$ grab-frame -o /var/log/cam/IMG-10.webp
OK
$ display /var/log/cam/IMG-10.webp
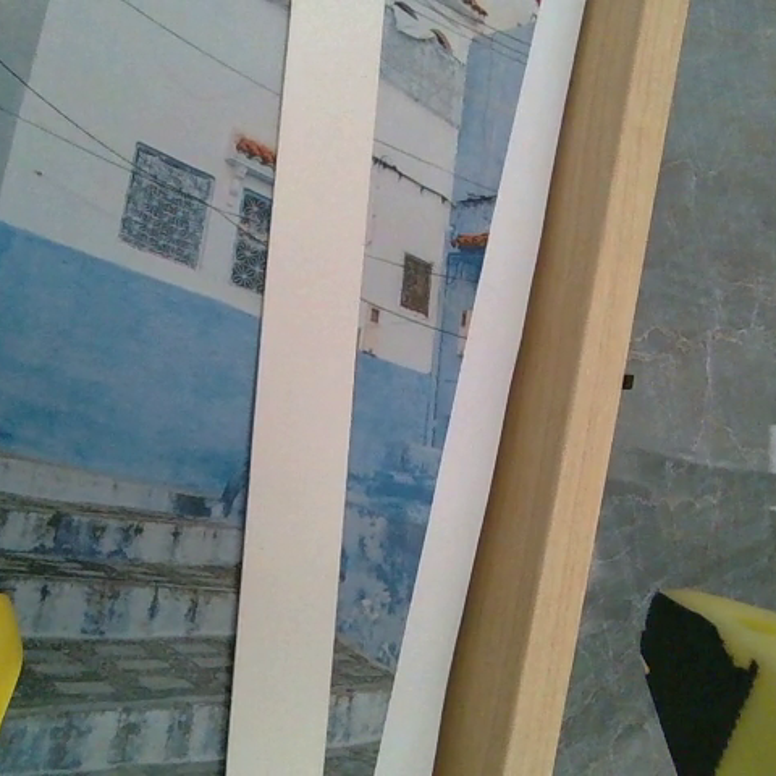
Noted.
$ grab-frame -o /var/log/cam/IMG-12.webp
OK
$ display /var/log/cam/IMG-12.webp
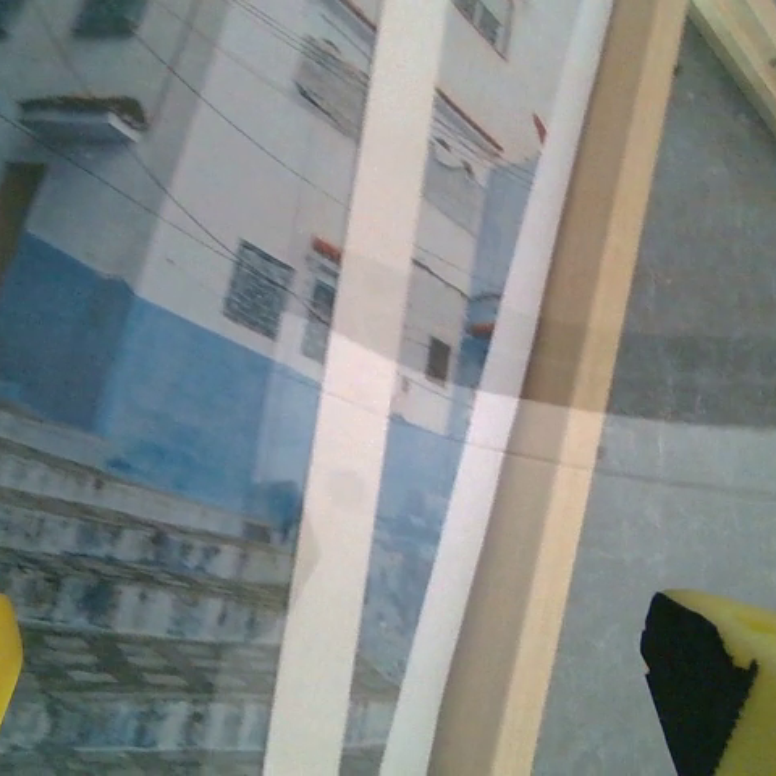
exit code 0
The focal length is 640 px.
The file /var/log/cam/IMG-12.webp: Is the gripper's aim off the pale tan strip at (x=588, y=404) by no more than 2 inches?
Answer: no
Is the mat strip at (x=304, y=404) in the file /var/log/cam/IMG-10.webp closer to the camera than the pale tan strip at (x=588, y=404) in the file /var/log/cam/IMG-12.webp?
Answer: yes
